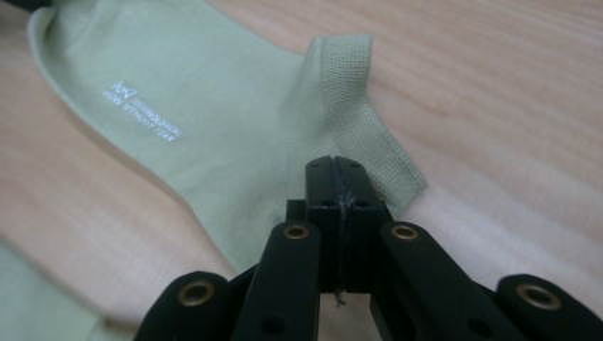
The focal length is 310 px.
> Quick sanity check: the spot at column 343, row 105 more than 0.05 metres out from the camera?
yes
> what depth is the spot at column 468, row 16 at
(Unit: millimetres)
~144 millimetres
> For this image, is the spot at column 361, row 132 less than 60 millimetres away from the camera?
no
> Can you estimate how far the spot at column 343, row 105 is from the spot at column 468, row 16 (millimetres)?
~94 millimetres
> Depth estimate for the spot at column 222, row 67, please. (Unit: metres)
~0.14 metres
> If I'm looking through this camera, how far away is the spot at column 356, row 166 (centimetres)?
~9 centimetres
